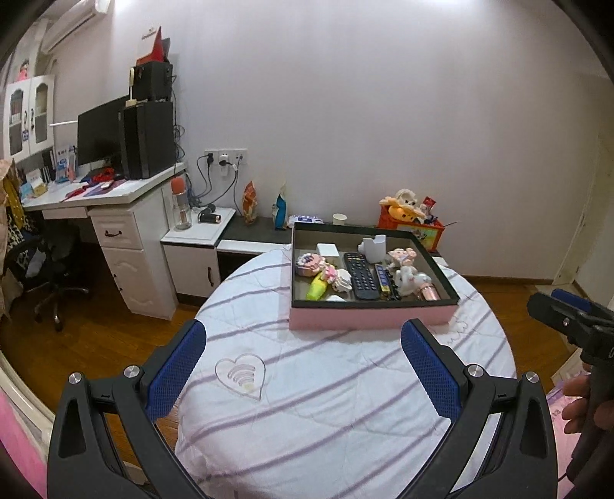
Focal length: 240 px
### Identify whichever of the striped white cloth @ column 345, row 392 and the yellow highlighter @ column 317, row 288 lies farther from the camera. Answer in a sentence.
Given the striped white cloth @ column 345, row 392 and the yellow highlighter @ column 317, row 288, the farther one from the lens is the yellow highlighter.

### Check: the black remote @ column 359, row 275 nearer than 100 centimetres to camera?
yes

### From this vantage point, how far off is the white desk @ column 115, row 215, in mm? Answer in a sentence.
Seen from the camera, the white desk @ column 115, row 215 lies at a depth of 766 millimetres.

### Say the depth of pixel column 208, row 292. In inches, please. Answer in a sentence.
In camera coordinates, pixel column 208, row 292 has a depth of 47 inches.

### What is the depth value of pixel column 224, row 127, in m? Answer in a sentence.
The estimated depth of pixel column 224, row 127 from the camera is 1.09 metres.

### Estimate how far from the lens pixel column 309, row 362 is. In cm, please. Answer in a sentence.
In this image, the depth of pixel column 309, row 362 is roughly 29 centimetres.

